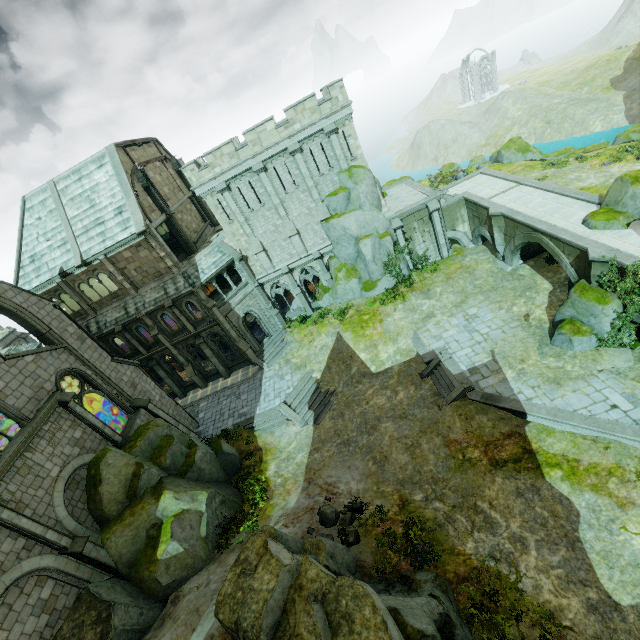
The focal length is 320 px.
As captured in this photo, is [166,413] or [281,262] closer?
[166,413]

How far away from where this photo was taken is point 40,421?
52.0ft

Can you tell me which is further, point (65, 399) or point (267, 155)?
point (267, 155)

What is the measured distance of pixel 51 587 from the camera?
45.6 ft

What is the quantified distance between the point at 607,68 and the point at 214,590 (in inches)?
3662

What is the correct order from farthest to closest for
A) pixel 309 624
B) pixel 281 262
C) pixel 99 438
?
pixel 281 262 > pixel 99 438 > pixel 309 624

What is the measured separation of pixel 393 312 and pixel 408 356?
14.6ft

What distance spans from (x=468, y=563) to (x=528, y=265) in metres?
21.2

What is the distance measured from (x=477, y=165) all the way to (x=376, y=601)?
52966mm

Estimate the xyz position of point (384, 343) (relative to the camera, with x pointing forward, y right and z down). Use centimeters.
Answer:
(2547, 513, 187)

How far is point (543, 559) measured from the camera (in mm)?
13297

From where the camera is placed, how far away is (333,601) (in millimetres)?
9562

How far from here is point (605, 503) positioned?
1373 centimetres

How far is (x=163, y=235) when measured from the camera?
139ft

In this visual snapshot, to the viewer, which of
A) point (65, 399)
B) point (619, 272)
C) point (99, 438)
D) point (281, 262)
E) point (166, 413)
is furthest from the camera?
point (281, 262)

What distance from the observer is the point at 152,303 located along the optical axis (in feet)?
88.3

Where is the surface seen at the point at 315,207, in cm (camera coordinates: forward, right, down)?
(2773, -39, -975)

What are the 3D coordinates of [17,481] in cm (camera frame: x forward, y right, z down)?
(1421, -1343, 717)

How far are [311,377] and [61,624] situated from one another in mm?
18337

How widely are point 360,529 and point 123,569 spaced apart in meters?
11.2

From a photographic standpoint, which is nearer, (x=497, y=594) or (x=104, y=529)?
(x=497, y=594)

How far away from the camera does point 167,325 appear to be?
28125 millimetres

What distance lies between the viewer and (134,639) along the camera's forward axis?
41.4ft
